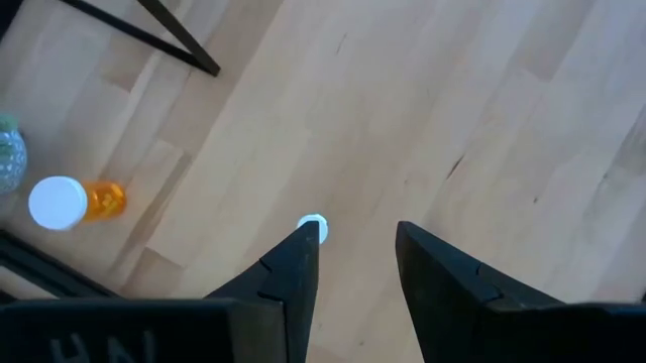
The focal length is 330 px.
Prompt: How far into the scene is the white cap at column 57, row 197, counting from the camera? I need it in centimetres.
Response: 27.2

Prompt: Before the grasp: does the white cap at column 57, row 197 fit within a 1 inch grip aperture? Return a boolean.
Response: False

